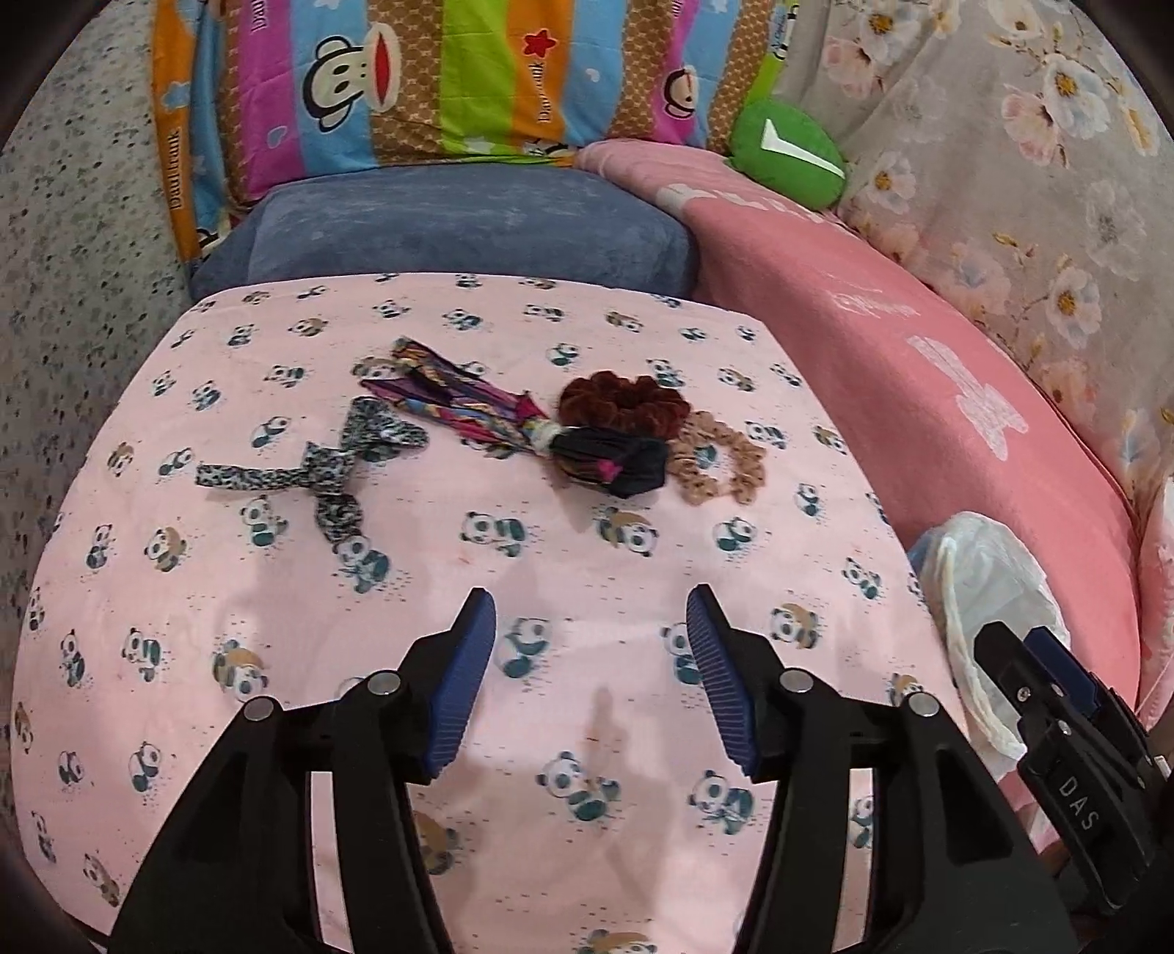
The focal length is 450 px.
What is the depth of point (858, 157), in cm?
86.1
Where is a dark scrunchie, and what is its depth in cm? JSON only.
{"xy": [617, 463], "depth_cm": 22.4}
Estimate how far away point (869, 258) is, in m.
0.779
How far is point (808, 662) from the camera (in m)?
0.225
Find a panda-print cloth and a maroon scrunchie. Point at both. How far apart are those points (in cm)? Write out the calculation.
Panda-print cloth: at (309, 646), depth ≈ 17.8 cm
Maroon scrunchie: at (624, 404), depth ≈ 30.2 cm
Difference in the image plane ≈ 20.7 cm
Depth difference = 30.2 − 17.8 = 12.4 cm
Straight-line distance = √(difference in the image plane² + depth difference²) = √(20.7² + 12.4²) = 24.1 cm
